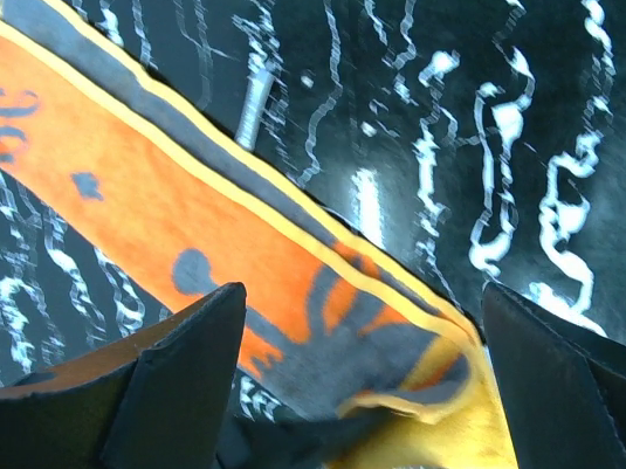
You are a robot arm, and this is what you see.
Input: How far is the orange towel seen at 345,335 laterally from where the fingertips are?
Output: 1.2 centimetres left
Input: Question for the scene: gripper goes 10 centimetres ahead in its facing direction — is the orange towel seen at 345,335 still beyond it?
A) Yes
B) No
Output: B
